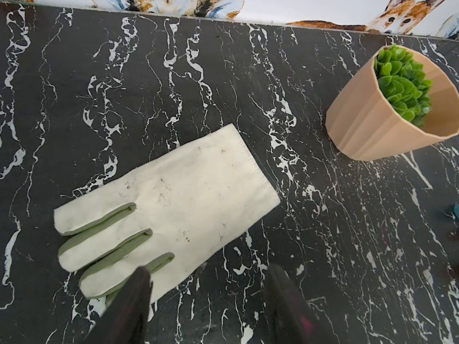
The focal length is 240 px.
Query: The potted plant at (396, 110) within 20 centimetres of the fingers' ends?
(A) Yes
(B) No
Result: (B) No
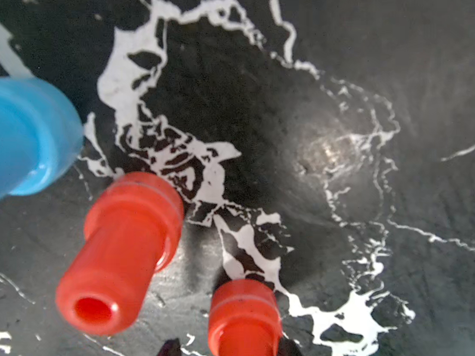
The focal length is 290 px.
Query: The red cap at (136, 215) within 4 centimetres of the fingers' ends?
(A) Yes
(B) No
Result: (B) No
